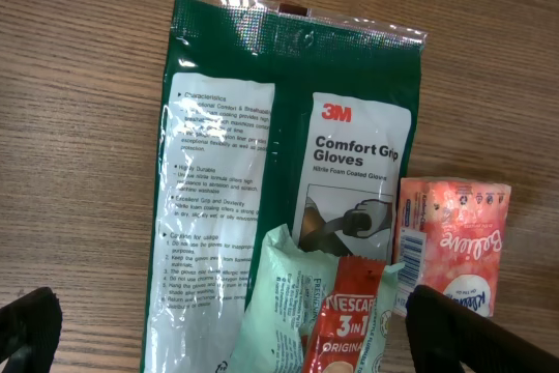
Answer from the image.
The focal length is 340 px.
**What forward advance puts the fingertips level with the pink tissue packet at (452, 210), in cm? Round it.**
The pink tissue packet at (452, 210) is 7 cm ahead.

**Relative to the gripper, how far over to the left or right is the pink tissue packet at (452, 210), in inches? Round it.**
My estimate is 4 in right.

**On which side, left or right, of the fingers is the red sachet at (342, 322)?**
Looks like right.

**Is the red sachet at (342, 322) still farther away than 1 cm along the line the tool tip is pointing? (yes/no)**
Yes

